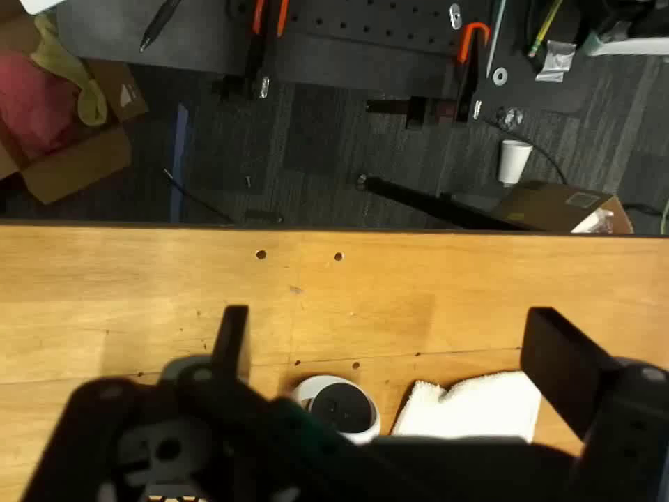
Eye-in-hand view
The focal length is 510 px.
Prompt: How far away from the viewer does point (243, 153) sit? Give it in cm.
Response: 129 centimeters

Prompt: Camera distance of point (473, 462)? Give it in cm.
Response: 9 centimeters

Prompt: Compare the depth of point (209, 136) and point (358, 200); which is closer to the camera?
Response: point (209, 136)

Prompt: Need the closer of point (344, 216) and point (327, 448) to the camera.
Response: point (327, 448)

Prompt: the depth at point (250, 123)? Give it in cm.
Response: 128 centimeters

Prompt: Distance between point (250, 123) and point (358, 200) please
Give it in cm.
Response: 38 centimeters

